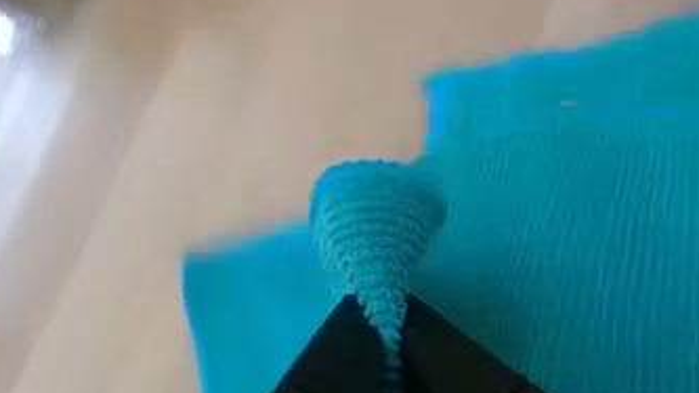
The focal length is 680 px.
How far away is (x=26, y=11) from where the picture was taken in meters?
0.334

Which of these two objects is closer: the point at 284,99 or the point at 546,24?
the point at 546,24

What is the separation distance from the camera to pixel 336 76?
241 millimetres

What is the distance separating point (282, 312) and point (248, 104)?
0.082m

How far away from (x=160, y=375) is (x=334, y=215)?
0.497ft

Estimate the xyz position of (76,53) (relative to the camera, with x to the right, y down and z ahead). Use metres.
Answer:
(-0.126, -0.066, 0.308)

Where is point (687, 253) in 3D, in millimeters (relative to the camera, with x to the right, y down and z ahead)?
(81, 14, 167)

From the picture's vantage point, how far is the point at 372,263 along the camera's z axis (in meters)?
0.104

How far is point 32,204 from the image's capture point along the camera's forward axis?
291 millimetres

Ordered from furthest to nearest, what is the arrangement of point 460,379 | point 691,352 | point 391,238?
1. point 691,352
2. point 391,238
3. point 460,379

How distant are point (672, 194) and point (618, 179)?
13 millimetres

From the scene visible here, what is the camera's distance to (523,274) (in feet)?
0.555

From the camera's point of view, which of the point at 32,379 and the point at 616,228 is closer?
the point at 616,228

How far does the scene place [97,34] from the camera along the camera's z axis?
0.305 m

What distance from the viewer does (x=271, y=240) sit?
22.9 cm

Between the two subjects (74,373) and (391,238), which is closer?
(391,238)

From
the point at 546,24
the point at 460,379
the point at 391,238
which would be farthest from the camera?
the point at 546,24

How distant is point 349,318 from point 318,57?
16.6 cm

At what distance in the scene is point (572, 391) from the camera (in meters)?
0.153

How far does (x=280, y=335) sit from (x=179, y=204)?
0.070 m

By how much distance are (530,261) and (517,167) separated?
30mm

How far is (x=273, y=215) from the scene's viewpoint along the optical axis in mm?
234

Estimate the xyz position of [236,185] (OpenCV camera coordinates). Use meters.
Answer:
(-0.041, -0.004, 0.245)
